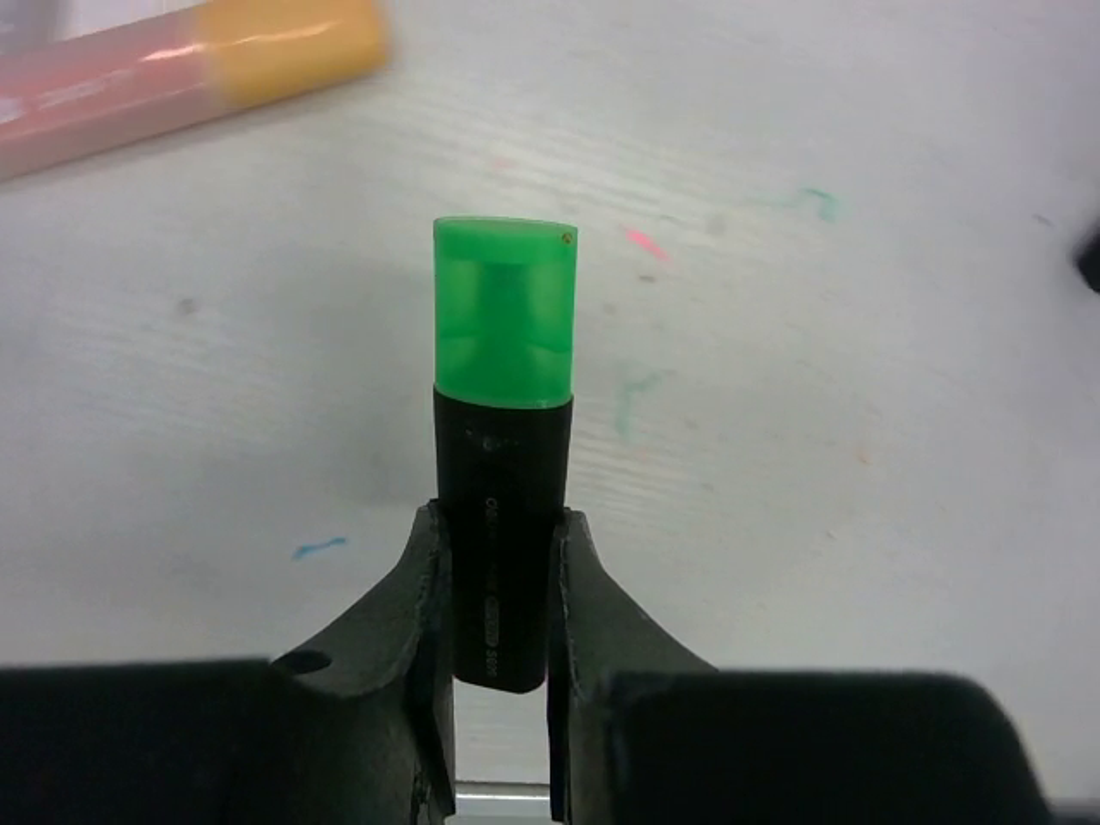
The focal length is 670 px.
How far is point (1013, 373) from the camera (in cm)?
25.8
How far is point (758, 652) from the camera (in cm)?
25.8
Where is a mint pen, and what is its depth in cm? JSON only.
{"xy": [506, 274], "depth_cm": 11.2}
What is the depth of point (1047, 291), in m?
0.254
